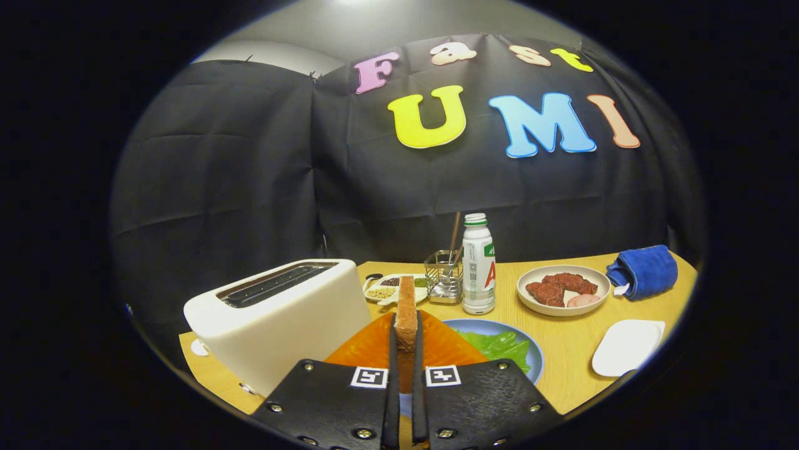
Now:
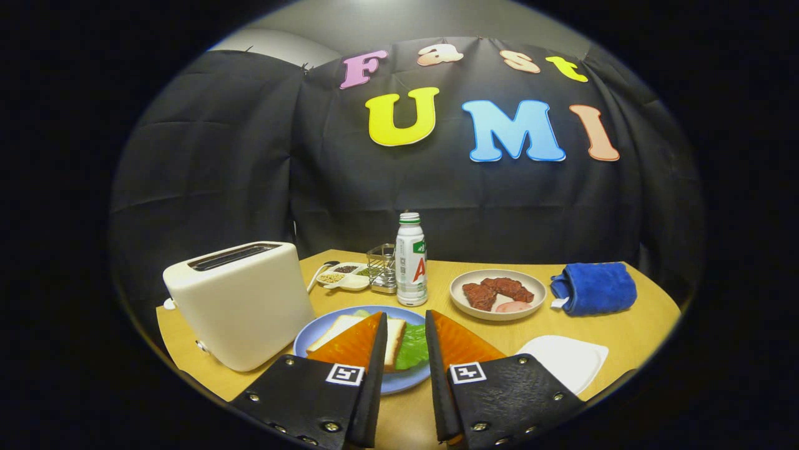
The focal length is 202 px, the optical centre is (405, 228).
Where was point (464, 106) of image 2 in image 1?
[491, 102]
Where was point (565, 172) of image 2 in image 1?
[598, 162]
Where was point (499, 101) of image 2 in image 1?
[523, 95]
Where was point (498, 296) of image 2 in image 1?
[565, 292]
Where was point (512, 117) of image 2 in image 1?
[539, 111]
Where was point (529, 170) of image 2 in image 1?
[565, 162]
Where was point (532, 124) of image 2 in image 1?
[560, 116]
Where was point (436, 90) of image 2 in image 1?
[459, 88]
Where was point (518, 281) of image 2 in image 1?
[578, 274]
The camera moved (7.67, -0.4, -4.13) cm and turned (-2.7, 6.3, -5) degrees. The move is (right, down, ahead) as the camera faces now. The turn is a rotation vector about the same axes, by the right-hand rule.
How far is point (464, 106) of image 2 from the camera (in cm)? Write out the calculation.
In image 1: (491, 102)
Lens distortion: too large to triangulate
Estimated depth ≈ 59.2 cm
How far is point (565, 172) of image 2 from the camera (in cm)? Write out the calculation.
In image 1: (598, 162)
Lens distortion: too large to triangulate
Estimated depth ≈ 50.6 cm
